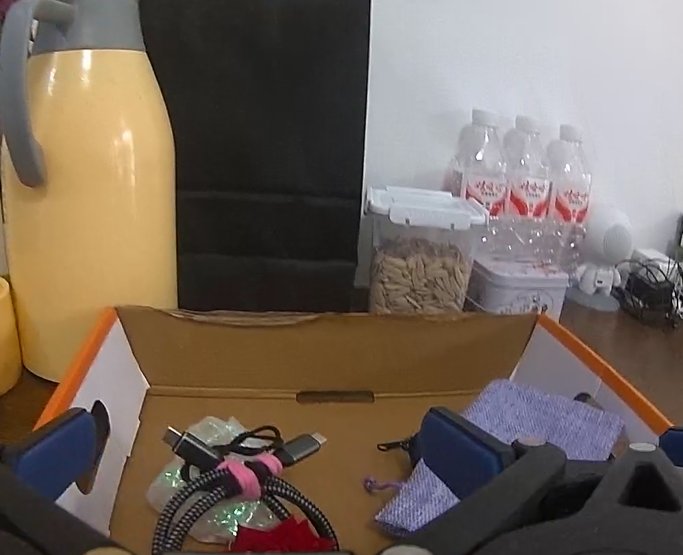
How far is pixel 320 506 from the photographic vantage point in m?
0.268

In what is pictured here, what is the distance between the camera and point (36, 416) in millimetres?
301

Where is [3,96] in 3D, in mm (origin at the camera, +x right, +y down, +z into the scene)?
(-196, -111, 242)

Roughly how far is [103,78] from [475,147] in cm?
42.4

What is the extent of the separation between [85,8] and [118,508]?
1.064 ft

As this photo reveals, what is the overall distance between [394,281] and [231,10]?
0.993ft

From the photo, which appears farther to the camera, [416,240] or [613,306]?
[613,306]

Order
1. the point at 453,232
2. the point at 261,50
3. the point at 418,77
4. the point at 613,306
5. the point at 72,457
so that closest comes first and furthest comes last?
1. the point at 72,457
2. the point at 261,50
3. the point at 453,232
4. the point at 418,77
5. the point at 613,306

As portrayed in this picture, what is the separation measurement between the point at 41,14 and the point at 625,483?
0.353 m

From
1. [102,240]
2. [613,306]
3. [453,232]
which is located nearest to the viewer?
[102,240]

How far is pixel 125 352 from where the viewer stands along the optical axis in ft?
1.053

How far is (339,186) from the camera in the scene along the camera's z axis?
0.475 meters

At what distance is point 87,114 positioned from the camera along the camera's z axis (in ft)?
0.973

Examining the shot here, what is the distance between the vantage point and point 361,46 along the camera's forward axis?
43.1cm

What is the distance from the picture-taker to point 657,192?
668 mm

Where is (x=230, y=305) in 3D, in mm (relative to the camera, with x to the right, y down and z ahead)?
(-110, 27, 498)

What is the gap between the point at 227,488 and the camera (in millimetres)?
203

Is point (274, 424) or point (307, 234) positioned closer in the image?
point (274, 424)

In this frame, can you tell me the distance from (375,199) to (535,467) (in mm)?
427

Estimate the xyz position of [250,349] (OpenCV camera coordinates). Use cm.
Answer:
(-6.3, 5.0, 35.2)

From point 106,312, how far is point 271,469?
0.569ft

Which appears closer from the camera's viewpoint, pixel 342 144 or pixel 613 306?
pixel 342 144

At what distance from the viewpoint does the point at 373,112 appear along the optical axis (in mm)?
574
